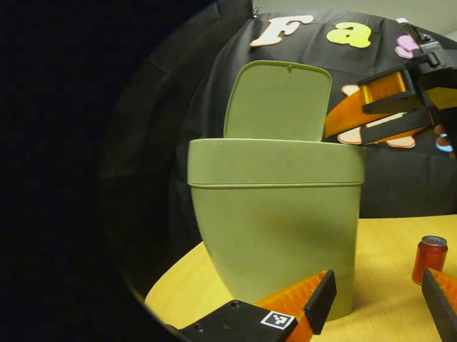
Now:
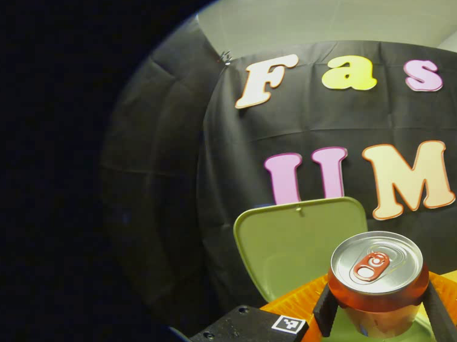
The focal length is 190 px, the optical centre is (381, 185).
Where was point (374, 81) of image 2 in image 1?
[368, 43]
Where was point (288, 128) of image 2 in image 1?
hidden
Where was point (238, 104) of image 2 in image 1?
[252, 43]
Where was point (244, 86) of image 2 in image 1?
[262, 32]
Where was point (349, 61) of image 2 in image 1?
[354, 26]
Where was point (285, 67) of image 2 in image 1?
[301, 23]
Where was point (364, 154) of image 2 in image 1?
[343, 89]
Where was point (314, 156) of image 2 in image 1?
hidden
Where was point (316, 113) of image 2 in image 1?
[313, 56]
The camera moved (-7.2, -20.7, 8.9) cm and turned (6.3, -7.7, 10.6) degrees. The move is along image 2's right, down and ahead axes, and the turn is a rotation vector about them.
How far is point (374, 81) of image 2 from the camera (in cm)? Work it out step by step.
Match in image 1: (368, 43)
Lens distortion: too large to triangulate
Depth by eye ~ 68.7 cm
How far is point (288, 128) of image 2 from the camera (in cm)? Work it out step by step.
Match in image 1: hidden, so can't triangulate
Depth by eye ~ 59.7 cm
